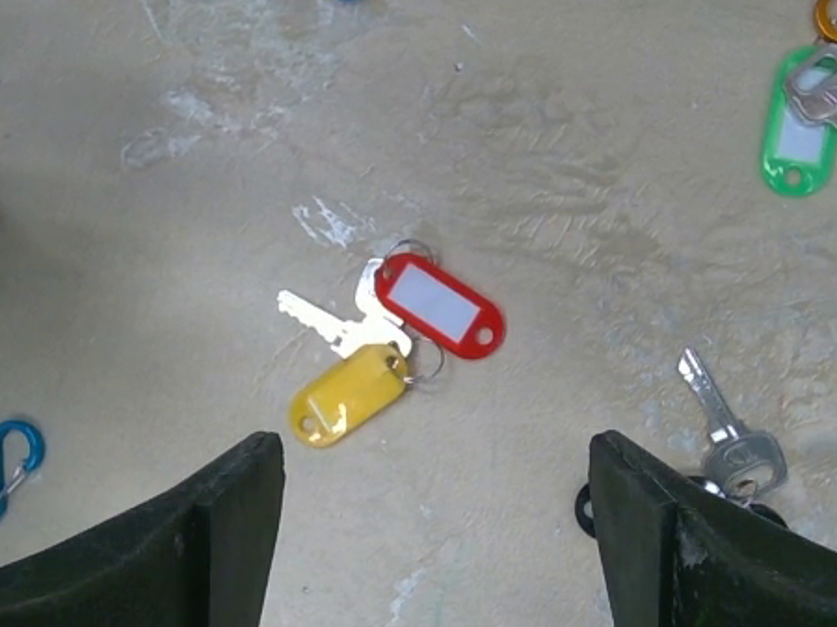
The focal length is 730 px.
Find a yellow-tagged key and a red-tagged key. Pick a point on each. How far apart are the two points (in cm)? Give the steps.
Yellow-tagged key: pixel (363, 382), depth ≈ 25.5 cm
Red-tagged key: pixel (438, 304), depth ≈ 25.2 cm
Offset in the image plane ≈ 3.7 cm
Depth offset = 25.5 - 25.2 = 0.3 cm
Total distance = √(offset in the image plane² + depth offset²) = √(3.7² + 0.3²) = 3.7 cm
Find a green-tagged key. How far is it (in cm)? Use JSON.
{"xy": [797, 146], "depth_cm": 23.6}
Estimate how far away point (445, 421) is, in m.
0.26
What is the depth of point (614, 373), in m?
0.25
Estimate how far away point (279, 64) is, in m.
0.27
